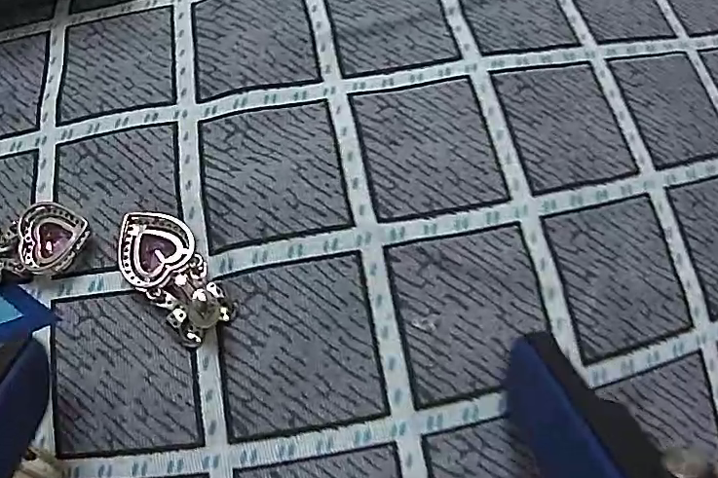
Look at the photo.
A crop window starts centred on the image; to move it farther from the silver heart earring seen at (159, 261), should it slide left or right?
right
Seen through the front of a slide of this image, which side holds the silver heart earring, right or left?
left
